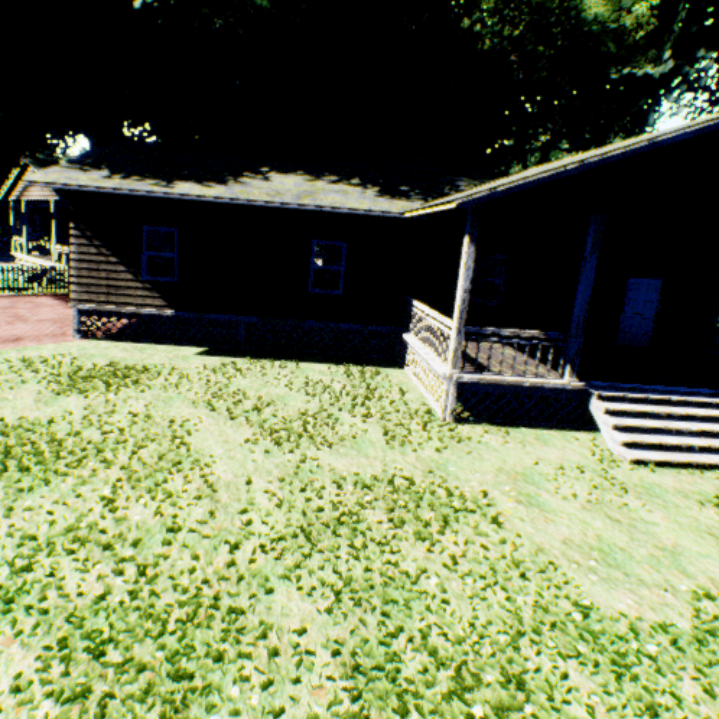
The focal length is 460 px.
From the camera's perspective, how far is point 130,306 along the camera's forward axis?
43.9ft

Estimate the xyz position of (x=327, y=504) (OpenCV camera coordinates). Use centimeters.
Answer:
(-48, 198, 658)

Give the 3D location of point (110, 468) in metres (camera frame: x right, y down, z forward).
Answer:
(-3.72, 1.60, 6.71)

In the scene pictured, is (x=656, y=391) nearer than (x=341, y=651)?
No

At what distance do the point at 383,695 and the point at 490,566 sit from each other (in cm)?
214

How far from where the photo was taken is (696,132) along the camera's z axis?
8594 mm

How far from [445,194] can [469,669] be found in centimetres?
1323

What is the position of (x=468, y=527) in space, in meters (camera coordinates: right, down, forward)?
(1.41, 2.20, 6.49)

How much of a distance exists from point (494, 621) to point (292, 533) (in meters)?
2.36

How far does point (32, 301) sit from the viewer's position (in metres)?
18.4

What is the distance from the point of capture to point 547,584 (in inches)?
221

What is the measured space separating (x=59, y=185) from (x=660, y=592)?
47.2 ft

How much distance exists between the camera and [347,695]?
13.0ft

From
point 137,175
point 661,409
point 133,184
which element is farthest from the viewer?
point 137,175

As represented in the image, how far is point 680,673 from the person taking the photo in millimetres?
4690

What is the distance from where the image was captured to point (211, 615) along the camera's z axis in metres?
4.43

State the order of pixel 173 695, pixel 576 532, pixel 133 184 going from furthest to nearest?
pixel 133 184 → pixel 576 532 → pixel 173 695

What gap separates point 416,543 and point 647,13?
77.5 feet

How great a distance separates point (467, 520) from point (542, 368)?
600 centimetres

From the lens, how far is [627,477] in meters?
8.56

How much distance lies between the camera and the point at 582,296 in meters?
9.72

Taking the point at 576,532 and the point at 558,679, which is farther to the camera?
the point at 576,532

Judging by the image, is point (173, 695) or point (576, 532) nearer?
point (173, 695)
